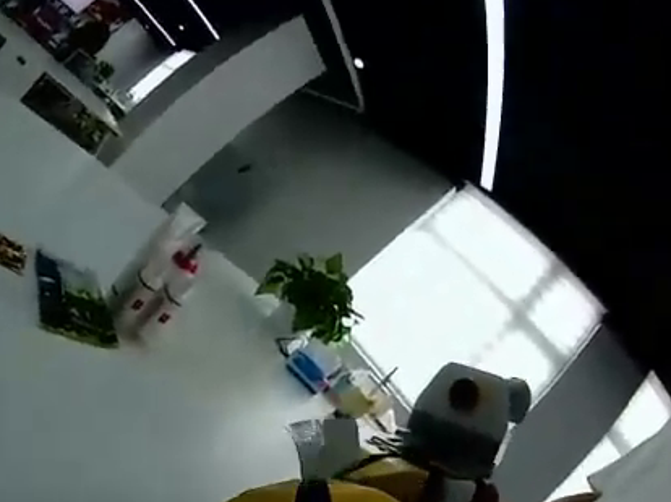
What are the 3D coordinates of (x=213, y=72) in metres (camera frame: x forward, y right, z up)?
(2.293, -0.885, 1.442)

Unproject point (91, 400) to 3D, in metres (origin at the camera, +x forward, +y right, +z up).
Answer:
(0.238, -0.228, -0.129)

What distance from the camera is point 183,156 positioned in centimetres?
260.7

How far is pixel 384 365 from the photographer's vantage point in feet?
7.83

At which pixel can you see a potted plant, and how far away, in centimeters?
[311, 295], 122.1 centimeters

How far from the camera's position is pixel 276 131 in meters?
3.54

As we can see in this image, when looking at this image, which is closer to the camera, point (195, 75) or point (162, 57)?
point (195, 75)

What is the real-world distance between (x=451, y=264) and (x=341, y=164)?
4.503ft

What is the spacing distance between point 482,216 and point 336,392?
2214mm

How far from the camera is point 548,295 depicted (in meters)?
2.31

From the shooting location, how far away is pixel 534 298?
2337mm

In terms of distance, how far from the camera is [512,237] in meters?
2.59

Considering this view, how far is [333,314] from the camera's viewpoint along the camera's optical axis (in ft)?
4.05

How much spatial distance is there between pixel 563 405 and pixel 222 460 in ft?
8.29

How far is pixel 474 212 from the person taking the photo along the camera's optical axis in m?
2.76

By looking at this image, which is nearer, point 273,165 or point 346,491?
point 346,491

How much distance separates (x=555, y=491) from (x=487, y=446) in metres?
2.56

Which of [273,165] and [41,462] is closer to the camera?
[41,462]
